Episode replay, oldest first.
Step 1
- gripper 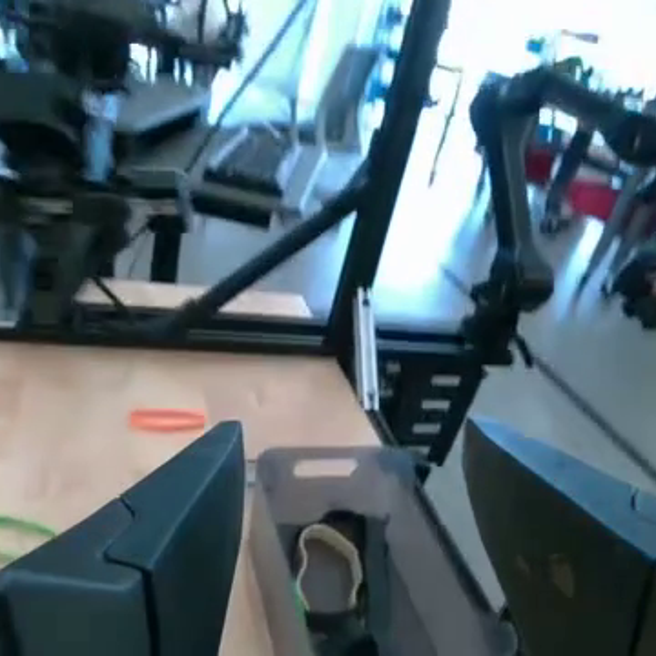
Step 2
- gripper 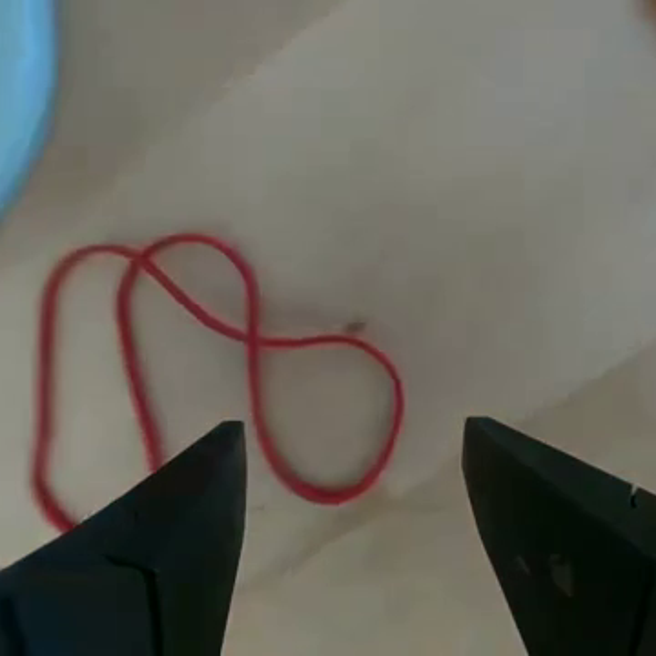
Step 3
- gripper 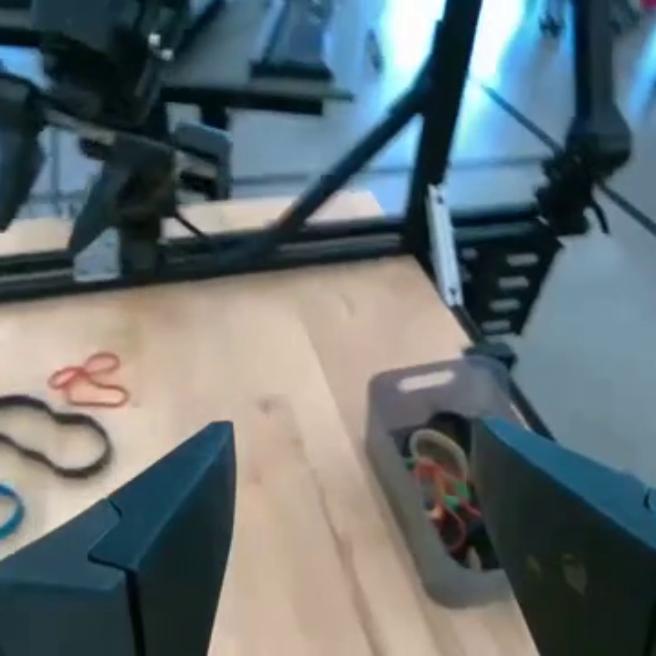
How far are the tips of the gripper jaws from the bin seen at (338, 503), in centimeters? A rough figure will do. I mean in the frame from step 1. 43 cm.
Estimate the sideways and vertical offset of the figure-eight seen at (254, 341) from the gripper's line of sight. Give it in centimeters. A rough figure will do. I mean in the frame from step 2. 2 cm to the left, 1 cm up.
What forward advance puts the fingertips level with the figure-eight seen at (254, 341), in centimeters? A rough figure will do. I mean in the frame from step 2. 3 cm.
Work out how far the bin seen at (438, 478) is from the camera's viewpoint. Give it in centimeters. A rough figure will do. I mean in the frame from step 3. 51 cm.
